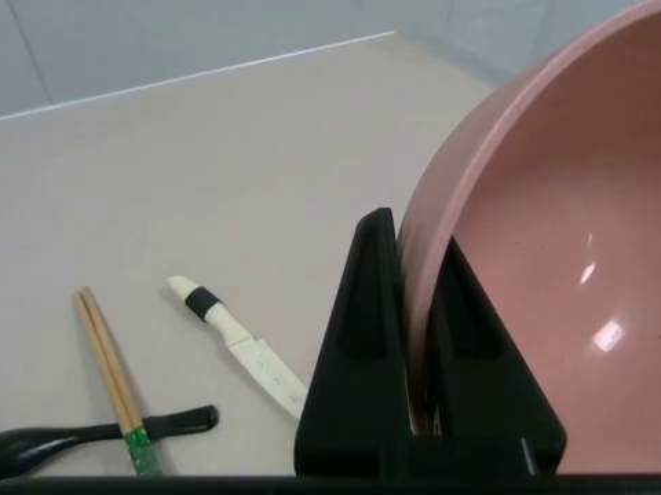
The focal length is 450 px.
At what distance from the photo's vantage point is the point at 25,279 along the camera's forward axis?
449 mm

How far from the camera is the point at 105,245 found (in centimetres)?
48.3

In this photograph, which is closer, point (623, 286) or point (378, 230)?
point (378, 230)

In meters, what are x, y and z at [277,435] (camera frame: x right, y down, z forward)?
(-0.040, 0.145, 0.352)

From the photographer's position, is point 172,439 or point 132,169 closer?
point 172,439

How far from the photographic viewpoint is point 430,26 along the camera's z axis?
3.272 feet

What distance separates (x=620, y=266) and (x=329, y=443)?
0.13 meters

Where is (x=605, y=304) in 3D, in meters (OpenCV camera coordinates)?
(0.096, 0.020, 0.148)

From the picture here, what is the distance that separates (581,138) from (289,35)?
0.77 metres

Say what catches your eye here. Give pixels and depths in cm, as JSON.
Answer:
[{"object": "black spoon", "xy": [55, 443], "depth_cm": 32.3}, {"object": "knife", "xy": [241, 354], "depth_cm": 38.9}]

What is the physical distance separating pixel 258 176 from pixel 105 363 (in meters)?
0.29

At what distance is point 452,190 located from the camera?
0.08 meters

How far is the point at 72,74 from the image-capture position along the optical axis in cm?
63.8

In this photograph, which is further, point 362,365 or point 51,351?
point 51,351

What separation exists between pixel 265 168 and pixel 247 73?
0.27 m

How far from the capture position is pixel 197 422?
34.9 cm

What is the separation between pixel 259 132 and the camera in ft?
2.13

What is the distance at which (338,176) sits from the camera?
0.59 meters
